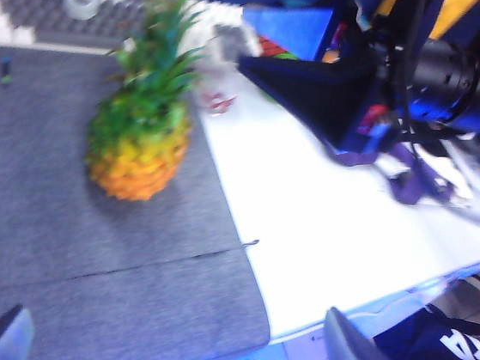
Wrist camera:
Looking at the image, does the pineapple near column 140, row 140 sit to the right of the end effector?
No
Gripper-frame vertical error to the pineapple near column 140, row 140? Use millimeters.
down: 83
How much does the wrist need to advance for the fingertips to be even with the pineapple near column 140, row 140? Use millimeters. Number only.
255
